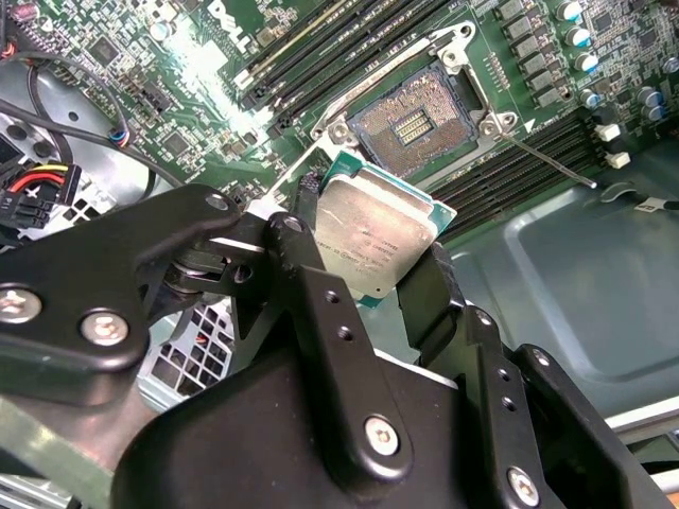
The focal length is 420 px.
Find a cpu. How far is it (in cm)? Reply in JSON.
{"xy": [372, 240], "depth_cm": 15.1}
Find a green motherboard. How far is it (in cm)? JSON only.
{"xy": [191, 63], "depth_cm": 22.5}
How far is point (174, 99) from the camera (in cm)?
23.6
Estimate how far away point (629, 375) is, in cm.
17.3
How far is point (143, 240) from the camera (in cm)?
8.6
